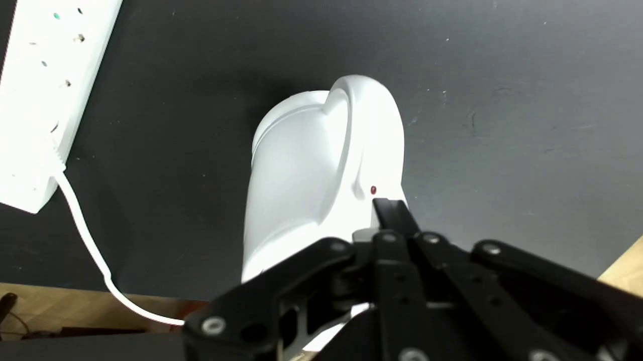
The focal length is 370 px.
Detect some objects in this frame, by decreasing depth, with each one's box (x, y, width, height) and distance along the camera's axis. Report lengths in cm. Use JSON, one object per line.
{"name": "white cable", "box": [53, 170, 131, 156], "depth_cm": 31.3}
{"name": "white power strip", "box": [0, 0, 122, 213], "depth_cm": 28.3}

